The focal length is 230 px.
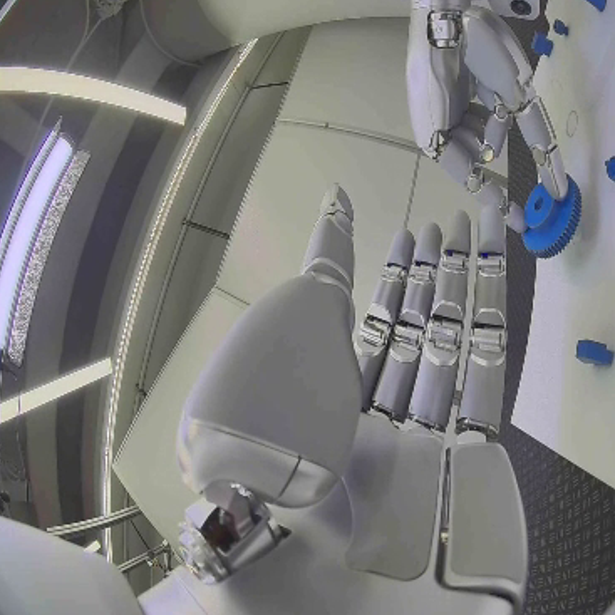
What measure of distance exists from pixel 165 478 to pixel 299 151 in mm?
1463

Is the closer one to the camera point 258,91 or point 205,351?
point 205,351

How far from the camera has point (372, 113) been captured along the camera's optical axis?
3.091ft

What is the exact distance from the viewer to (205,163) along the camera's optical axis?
183.1cm

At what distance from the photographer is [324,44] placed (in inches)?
40.84

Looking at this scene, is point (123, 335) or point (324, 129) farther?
point (123, 335)

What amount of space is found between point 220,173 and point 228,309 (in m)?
1.201

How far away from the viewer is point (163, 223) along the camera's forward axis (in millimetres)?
1723

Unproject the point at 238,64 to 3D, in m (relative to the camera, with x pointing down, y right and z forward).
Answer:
(-1.801, -0.688, 1.609)

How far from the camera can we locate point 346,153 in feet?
3.244

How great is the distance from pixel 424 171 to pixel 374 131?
0.296 metres

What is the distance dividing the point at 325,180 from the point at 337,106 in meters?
0.364

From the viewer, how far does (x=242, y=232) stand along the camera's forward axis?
3.874 ft

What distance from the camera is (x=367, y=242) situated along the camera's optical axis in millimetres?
942

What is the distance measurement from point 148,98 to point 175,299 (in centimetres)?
135.4

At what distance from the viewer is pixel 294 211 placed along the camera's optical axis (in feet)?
3.518

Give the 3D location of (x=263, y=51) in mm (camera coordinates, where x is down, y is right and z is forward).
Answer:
(-2069, -490, 1718)

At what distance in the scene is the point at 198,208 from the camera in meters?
1.872

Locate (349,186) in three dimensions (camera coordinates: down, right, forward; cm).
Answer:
(-44.2, 18.9, 97.6)

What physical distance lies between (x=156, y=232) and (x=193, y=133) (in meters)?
0.757

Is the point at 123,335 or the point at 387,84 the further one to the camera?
the point at 123,335
